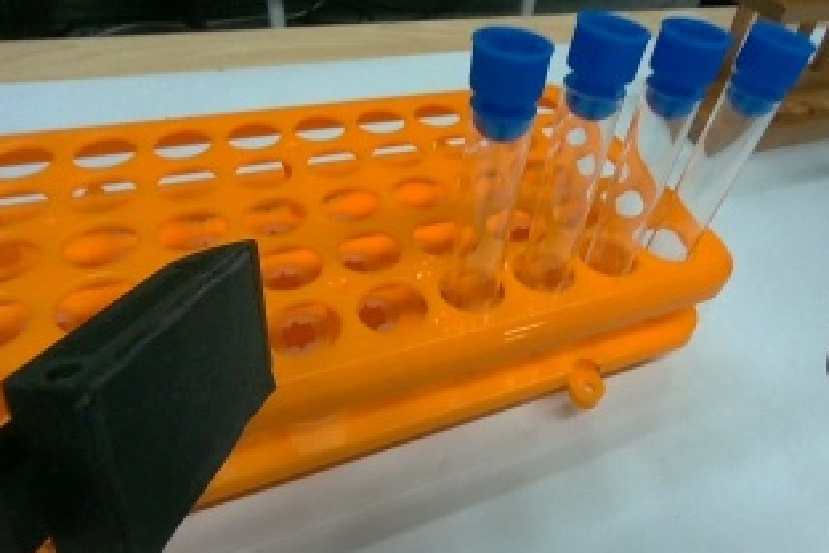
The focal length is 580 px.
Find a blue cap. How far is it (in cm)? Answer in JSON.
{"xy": [511, 51], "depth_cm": 11.7}
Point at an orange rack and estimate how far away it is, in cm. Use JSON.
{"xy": [70, 208], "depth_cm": 16.4}
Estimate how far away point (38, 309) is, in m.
0.137
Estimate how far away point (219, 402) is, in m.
0.074
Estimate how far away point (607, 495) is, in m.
0.171
